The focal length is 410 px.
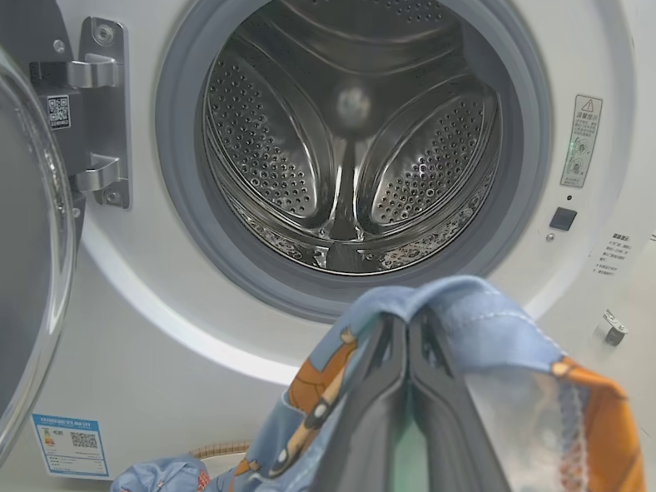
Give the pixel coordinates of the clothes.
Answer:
(501, 326)

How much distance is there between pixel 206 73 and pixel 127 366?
291mm

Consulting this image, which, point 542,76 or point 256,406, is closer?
point 542,76

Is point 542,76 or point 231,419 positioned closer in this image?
point 542,76

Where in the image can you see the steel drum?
(350, 132)

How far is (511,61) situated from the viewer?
0.320 meters

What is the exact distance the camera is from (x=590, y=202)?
1.261 feet

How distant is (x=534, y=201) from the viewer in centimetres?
38.7

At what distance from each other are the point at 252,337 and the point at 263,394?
0.211ft

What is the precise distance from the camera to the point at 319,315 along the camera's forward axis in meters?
0.427

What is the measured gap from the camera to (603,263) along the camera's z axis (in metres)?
0.401

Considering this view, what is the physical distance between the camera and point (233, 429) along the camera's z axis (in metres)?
0.470

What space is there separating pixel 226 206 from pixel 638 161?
400 millimetres

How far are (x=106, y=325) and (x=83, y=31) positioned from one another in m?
0.248

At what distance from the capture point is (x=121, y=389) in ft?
1.466

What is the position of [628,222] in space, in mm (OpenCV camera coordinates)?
(315, -26, 383)

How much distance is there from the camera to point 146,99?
1.117ft

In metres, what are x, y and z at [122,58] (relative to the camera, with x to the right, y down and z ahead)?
(-0.148, -0.136, 0.327)

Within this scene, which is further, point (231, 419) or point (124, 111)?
point (231, 419)
